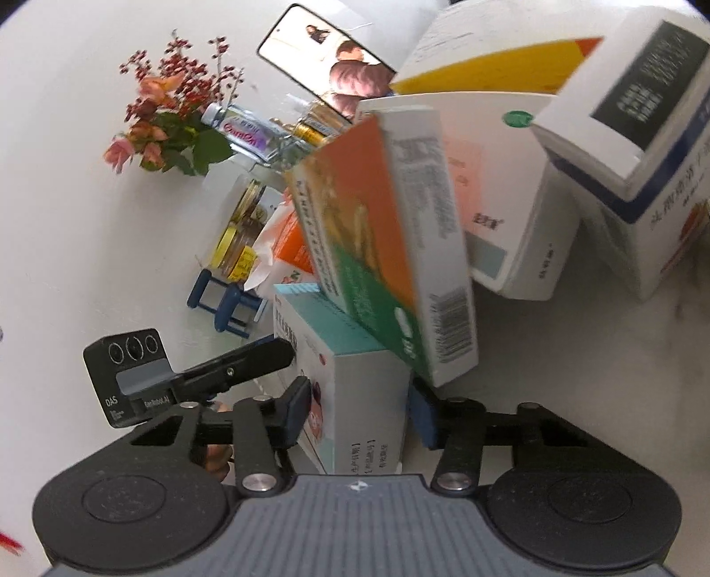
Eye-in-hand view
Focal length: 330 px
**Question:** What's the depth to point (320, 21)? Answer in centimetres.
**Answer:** 24.3

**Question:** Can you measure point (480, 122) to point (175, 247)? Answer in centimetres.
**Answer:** 56.1

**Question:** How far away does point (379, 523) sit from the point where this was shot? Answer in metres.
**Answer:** 0.044

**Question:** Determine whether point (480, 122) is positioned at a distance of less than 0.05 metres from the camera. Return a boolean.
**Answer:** false

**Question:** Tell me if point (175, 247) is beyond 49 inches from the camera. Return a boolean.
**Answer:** false

